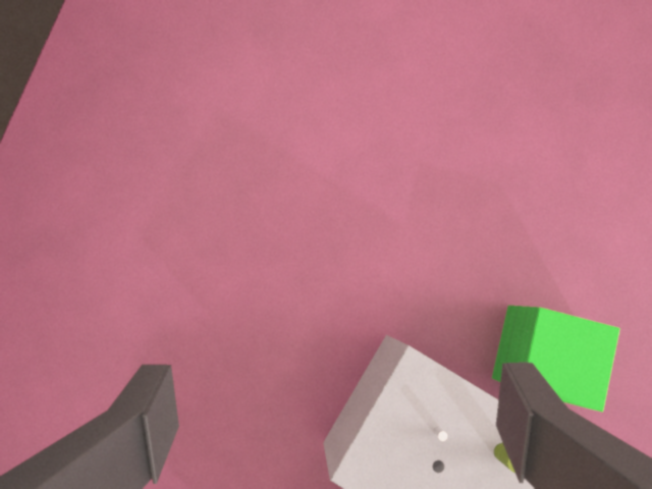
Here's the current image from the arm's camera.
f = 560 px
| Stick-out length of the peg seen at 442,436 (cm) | 1 cm |
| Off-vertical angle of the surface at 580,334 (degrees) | 90° |
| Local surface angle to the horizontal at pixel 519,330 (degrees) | 90° |
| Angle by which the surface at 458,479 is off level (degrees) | 0° |
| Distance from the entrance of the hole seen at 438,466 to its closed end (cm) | 1 cm |
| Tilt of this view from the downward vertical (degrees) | 6° |
